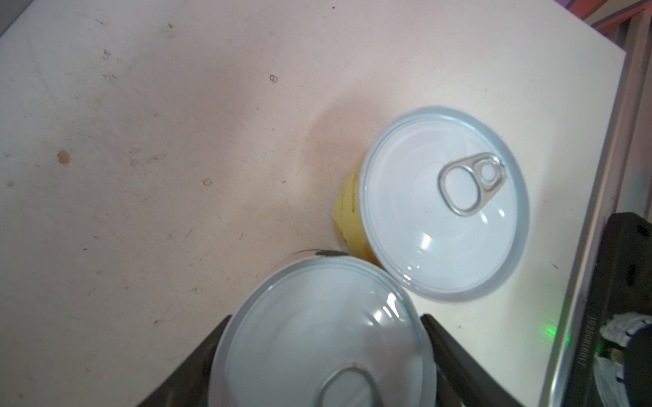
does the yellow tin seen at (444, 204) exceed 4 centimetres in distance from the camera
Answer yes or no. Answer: yes
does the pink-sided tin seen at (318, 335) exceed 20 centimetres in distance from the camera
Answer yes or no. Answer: no
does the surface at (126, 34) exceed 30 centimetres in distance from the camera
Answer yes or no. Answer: no
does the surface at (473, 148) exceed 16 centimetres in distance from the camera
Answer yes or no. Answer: no
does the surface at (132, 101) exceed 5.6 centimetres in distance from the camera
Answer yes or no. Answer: yes
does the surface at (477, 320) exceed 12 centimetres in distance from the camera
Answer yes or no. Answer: yes
